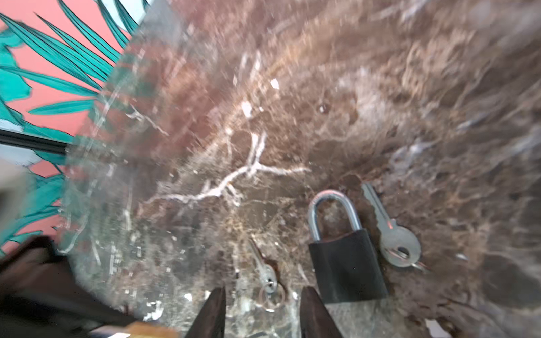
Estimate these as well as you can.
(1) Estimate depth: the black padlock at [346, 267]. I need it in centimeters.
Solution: 10.9 cm
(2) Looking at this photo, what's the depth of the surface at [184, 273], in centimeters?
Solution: 20.4 cm
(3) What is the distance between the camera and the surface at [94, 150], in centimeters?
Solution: 46.9 cm
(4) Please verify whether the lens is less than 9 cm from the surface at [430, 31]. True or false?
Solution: false
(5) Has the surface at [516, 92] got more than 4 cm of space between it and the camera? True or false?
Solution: true
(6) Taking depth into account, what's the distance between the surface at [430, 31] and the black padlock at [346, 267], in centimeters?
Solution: 11.4 cm
